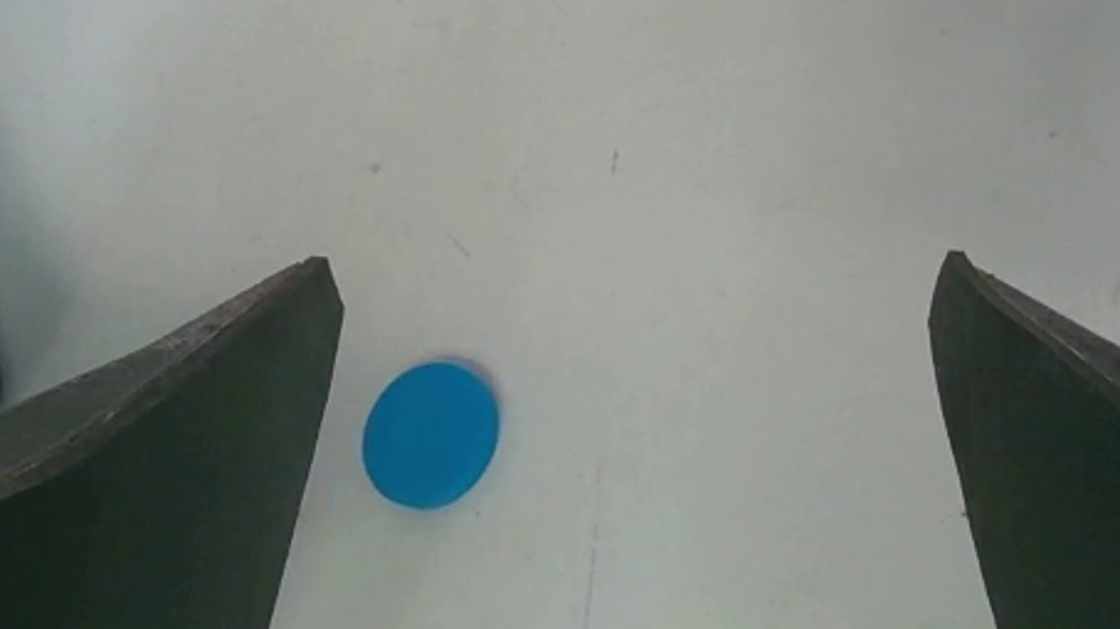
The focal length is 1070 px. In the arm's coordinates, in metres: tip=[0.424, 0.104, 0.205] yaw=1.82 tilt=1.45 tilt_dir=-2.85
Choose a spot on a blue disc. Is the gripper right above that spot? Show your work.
Blue disc: pixel (432, 432)
Spot straight below the gripper: (858, 558)
Offset right in the image ~ -0.140 m
Offset up in the image ~ 0.050 m
Image right, in the arm's axes = (cos(yaw), sin(yaw)) = (cos(1.82), sin(1.82)) = (-0.247, 0.969)
Image up, in the arm's axes = (-sin(yaw), cos(yaw)) = (-0.969, -0.247)
Move = offset right * image right + offset up * image up = -0.140 * (-0.247, 0.969) + 0.050 * (-0.969, -0.247) = (-0.014, -0.148) m
Goal = tip + move = (0.424, 0.104) + (-0.014, -0.148) = (0.410, -0.044) m
Distance to move = sqrt((-0.014)**2 + (-0.148)**2) = 0.149 m
Lined up (within 0.02 m)? 0.149 >= 0.02, so no
